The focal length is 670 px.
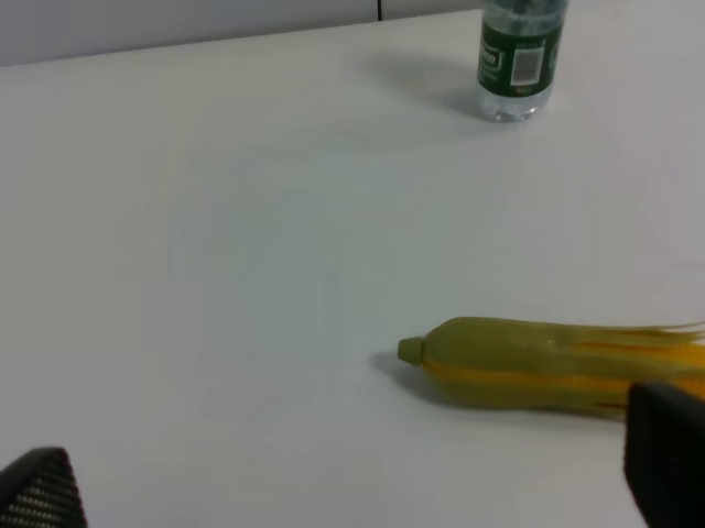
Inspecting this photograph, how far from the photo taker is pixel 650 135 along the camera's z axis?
533 mm

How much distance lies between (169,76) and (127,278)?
243mm

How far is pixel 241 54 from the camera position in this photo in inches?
25.44

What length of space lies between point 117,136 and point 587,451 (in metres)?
0.441

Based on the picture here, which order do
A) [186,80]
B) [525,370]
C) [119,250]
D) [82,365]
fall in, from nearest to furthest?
[525,370], [82,365], [119,250], [186,80]

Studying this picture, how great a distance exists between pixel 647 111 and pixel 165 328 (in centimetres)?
41.4

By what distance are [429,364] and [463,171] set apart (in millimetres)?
201

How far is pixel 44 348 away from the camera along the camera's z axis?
43.7 centimetres

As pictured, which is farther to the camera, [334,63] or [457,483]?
[334,63]

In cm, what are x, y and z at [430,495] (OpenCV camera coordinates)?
(4.2, 12.6, 35.8)

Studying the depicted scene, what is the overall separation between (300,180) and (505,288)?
0.183 metres

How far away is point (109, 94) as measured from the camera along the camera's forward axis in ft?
2.025

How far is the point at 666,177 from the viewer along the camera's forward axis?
50.1 cm

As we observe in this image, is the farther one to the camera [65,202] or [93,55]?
[93,55]

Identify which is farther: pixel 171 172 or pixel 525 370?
pixel 171 172

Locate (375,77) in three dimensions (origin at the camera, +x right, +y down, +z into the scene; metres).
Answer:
(0.021, -0.165, 0.609)

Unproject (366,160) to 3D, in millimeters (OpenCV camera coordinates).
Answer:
(12, -80, 537)

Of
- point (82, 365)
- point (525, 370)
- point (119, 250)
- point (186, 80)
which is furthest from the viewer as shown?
point (186, 80)

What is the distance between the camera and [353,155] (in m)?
0.542

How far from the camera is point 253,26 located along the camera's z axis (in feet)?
2.241

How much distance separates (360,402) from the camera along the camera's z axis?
1.302 feet

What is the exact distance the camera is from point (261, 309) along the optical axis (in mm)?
446

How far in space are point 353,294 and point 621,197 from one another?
212mm
